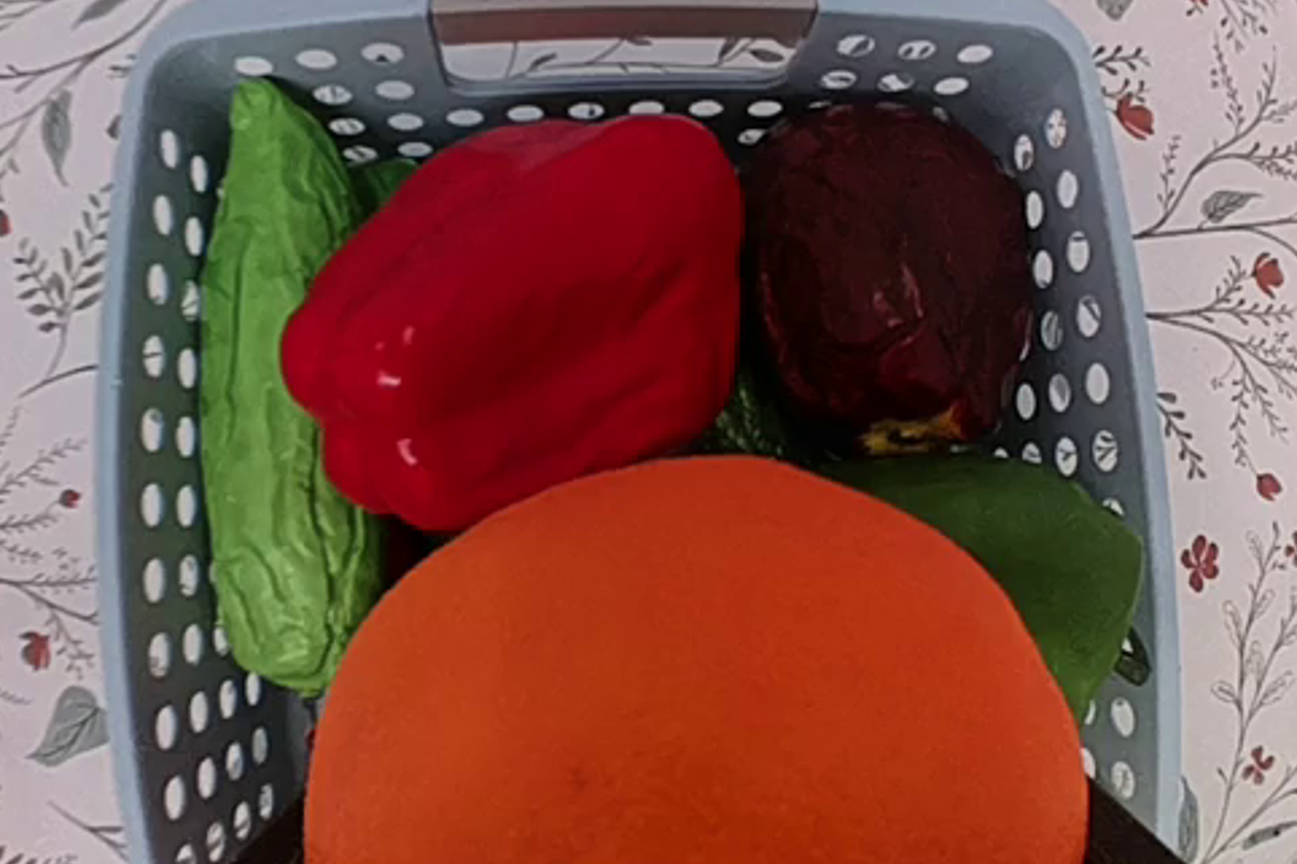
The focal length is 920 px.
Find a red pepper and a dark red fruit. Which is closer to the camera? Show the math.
Red pepper: pixel (528, 327), depth ≈ 14.9 cm
Dark red fruit: pixel (886, 246), depth ≈ 18.4 cm
Depths: 14.9 < 18.4
Closer to the camera: red pepper
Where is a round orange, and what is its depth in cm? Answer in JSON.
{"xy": [700, 725], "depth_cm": 6.4}
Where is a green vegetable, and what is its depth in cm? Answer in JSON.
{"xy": [294, 550], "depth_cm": 16.7}
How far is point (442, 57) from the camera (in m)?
0.185
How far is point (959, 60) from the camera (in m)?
0.199
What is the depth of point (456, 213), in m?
0.160
